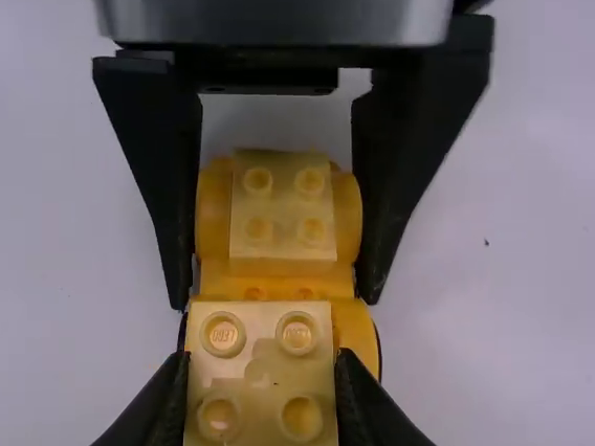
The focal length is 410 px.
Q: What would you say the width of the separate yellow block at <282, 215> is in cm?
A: roughly 3.2 cm
